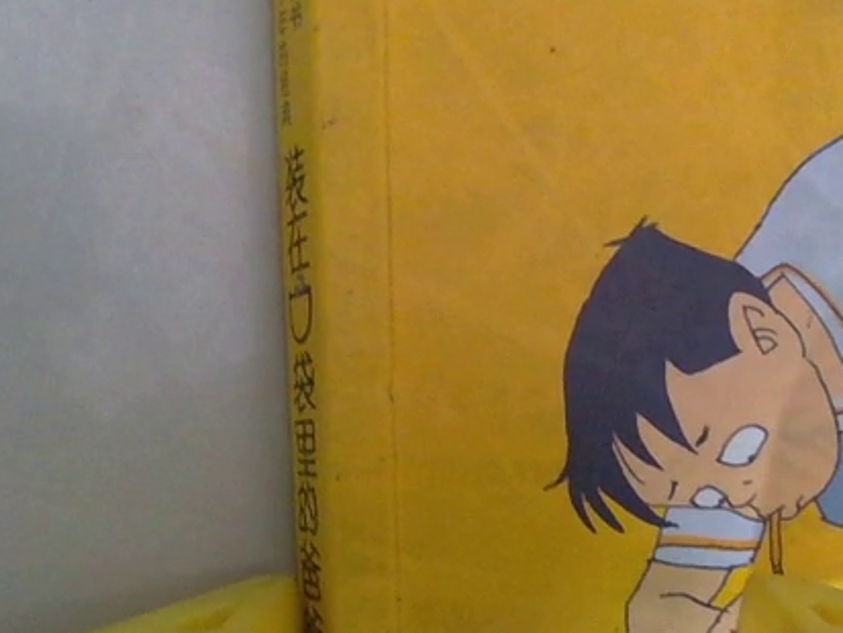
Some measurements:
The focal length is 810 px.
Sideways and up-down adjustment to point the claw at the book at (719, 213)?
a) 23 millimeters to the left, 42 millimeters up
b) 23 millimeters to the left, 42 millimeters down
c) 23 millimeters to the right, 42 millimeters up
d) 23 millimeters to the right, 42 millimeters down
c
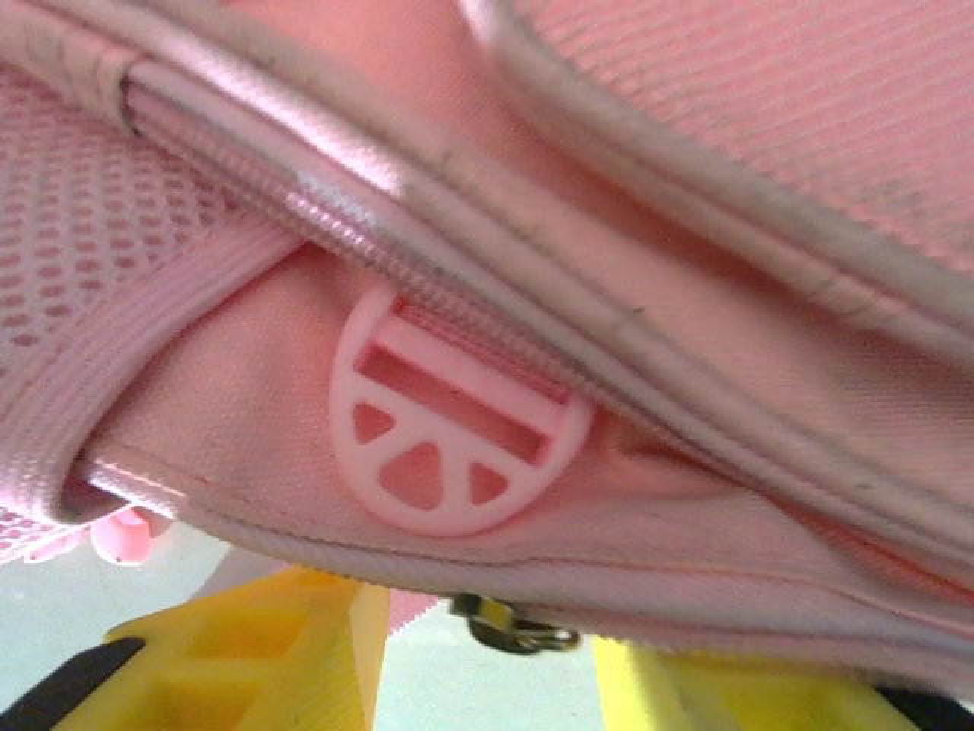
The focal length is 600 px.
Sideways and up-down adjustment to point the claw at the pink buckle at (376, 328)?
a) 14 millimeters to the left, 45 millimeters up
b) 14 millimeters to the left, 45 millimeters down
a
